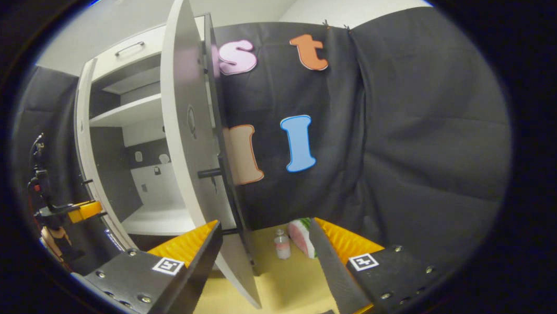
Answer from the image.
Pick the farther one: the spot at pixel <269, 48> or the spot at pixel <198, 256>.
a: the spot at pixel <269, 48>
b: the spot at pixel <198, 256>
a
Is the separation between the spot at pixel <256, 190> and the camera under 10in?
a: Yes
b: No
b
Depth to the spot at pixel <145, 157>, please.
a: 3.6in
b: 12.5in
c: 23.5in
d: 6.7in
c
